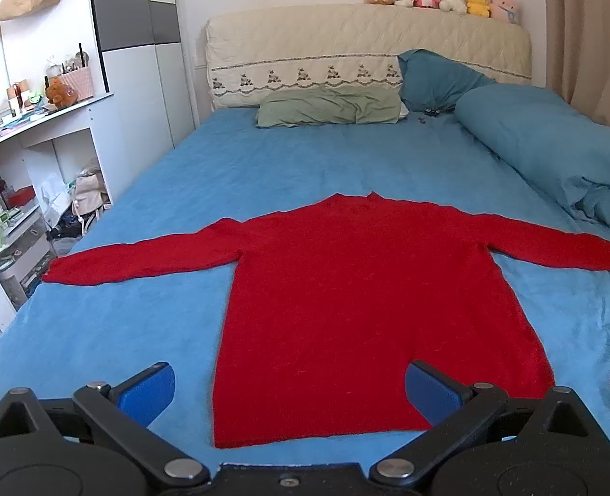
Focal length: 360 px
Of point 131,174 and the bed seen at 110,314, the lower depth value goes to the bed seen at 110,314.
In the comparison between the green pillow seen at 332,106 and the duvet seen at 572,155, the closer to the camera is the duvet.
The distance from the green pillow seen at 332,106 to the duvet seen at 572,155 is 98.7 cm.
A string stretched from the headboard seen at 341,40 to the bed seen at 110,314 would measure 168.6 cm.
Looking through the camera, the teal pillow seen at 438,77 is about 151.8 cm away.
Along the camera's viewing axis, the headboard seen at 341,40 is 161.0 cm out.
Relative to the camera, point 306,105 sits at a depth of 143.2 cm.
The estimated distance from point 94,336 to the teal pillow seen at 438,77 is 172.6 cm.
